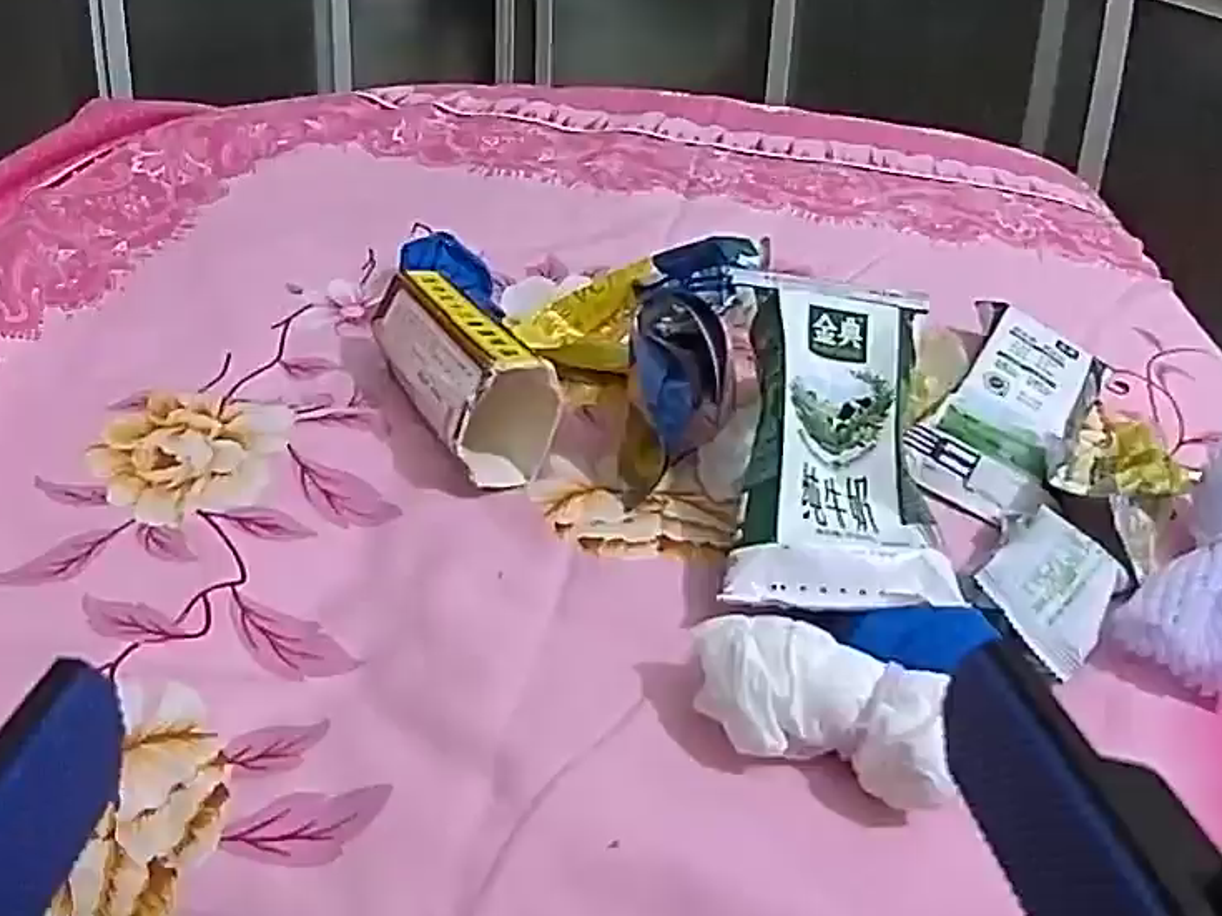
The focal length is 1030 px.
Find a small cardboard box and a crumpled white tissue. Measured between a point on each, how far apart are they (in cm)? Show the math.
Small cardboard box: pixel (464, 376), depth ≈ 40.3 cm
Crumpled white tissue: pixel (823, 705), depth ≈ 27.4 cm
Offset in the image plane ≈ 14.5 cm
Depth offset = 40.3 - 27.4 = 12.9 cm
Total distance = sqrt(offset in the image plane^2 + depth offset^2) = sqrt(14.5^2 + 12.9^2) = 19.4 cm
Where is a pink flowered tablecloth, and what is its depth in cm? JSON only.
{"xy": [133, 310], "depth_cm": 53.7}
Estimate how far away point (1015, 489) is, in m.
0.405
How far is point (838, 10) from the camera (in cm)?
156.9
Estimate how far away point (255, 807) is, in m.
0.274
